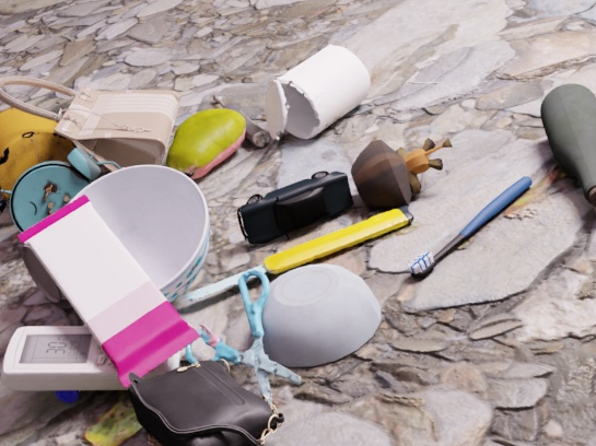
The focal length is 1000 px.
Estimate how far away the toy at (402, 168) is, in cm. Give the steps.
Edge pixels: (351, 169), (442, 169)
Real size across the view ≈ 8.6 cm
Size in the image = 442 - 351 = 91 px
Distance = focal length * real size / size in the image = 1000 * 8.6 / 91 = 94.5 cm
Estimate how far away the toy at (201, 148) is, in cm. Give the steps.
Edge pixels: (171, 167), (238, 112)
Real size across the view ≈ 9.8 cm
Size in the image = sqrt((238 - 171)^2 + (167 - 112)^2) = 87 px
Distance = focal length * real size / size in the image = 1000 * 9.8 / 87 = 112.6 cm
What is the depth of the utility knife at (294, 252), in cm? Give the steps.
Edge pixels: (176, 303), (411, 212)
Real size across the view ≈ 22.5 cm
Size in the image = sqrt((411 - 176)^2 + (303 - 212)^2) = 252 px
Distance = focal length * real size / size in the image = 1000 * 22.5 / 252 = 89.3 cm
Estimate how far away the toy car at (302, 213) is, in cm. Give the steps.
Edge pixels: (239, 226), (350, 186)
Real size across the view ≈ 11.1 cm
Size in the image = sqrt((350 - 239)^2 + (226 - 186)^2) = 118 px
Distance = focal length * real size / size in the image = 1000 * 11.1 / 118 = 94.1 cm
